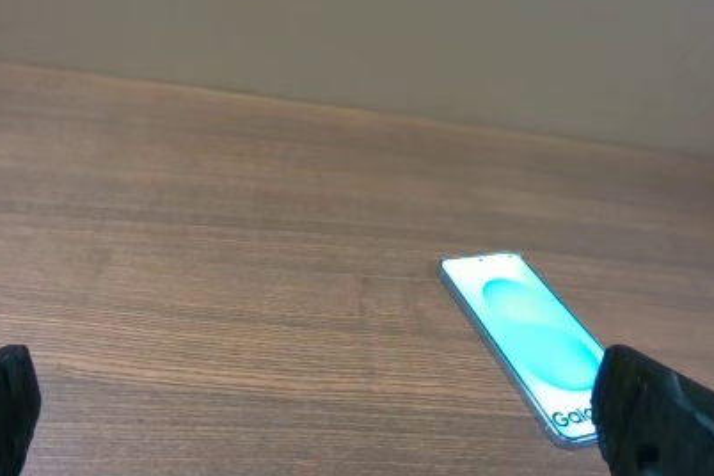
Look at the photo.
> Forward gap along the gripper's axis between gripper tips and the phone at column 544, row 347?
I'd say 19.4 centimeters.
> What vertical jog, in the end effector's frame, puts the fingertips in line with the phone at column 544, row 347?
Move the gripper 17.5 centimeters down.
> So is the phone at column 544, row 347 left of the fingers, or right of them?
The answer is right.
